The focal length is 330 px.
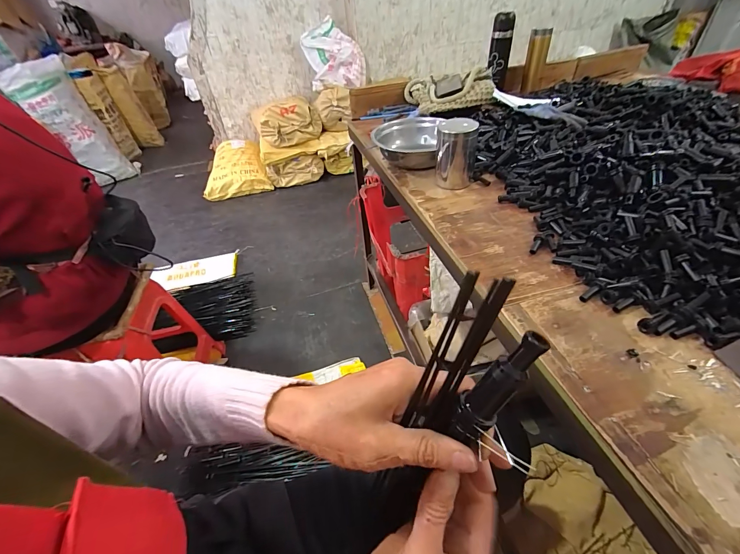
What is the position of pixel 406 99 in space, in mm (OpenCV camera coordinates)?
(115, -559, 1039)

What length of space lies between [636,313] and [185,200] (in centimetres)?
240.1

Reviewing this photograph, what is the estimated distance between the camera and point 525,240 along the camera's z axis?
0.541 metres

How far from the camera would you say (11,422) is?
18.4 cm

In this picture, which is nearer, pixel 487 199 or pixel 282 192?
pixel 487 199

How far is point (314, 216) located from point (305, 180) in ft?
1.308

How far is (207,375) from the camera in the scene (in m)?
0.306

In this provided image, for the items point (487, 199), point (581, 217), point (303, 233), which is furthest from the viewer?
point (303, 233)

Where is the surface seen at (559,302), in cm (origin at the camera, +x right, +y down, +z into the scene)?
(25.2, 3.4, 44.1)

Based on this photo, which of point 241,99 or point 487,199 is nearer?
point 487,199

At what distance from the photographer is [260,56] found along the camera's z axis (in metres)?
2.212

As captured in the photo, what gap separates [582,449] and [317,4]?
2705mm

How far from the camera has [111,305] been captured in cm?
77.4

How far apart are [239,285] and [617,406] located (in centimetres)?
146.5

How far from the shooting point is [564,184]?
0.604 meters

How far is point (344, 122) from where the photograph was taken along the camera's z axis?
6.983ft

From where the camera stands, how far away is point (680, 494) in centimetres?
27.6

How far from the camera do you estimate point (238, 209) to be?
2107 millimetres

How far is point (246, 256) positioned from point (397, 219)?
941 mm

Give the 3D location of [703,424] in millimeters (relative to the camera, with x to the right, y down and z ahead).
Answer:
(317, 140, 314)

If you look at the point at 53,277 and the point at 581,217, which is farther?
the point at 53,277

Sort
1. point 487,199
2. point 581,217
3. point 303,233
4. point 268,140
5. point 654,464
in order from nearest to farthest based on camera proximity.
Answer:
point 654,464 < point 581,217 < point 487,199 < point 303,233 < point 268,140

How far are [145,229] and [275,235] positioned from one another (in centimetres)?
101.3
